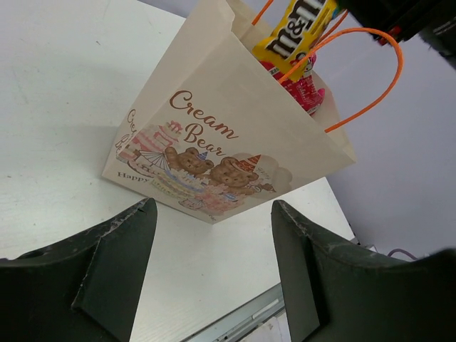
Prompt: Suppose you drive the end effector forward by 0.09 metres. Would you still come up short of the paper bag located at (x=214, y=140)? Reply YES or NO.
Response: YES

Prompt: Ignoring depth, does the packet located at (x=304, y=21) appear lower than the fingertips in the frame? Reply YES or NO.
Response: NO

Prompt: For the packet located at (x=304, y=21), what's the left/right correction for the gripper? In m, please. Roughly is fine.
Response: 0.09 metres to the right

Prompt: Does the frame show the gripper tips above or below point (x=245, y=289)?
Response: above

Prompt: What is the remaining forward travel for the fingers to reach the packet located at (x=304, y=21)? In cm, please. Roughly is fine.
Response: 21 centimetres

